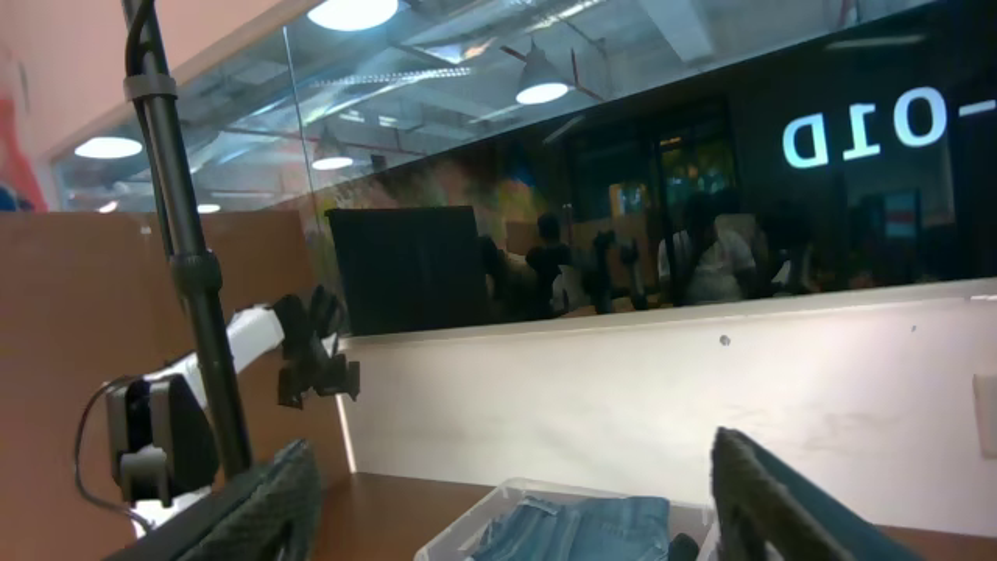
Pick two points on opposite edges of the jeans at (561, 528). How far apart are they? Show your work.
Physical span ~ 27.8 cm
Edge pixels: (486, 528), (669, 528)
Span in the image = 669 - 486 = 183 px
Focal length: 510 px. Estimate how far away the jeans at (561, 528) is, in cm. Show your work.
Depth = focal length * physical span / span in the image = 510 * 27.8 / 183 = 77.5 cm
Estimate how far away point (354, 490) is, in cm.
135.1
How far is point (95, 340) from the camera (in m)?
0.999
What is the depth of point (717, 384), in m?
0.941
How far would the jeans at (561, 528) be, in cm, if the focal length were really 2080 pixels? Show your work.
Depth = focal length * physical span / span in the image = 2080 * 27.8 / 183 = 316.0 cm
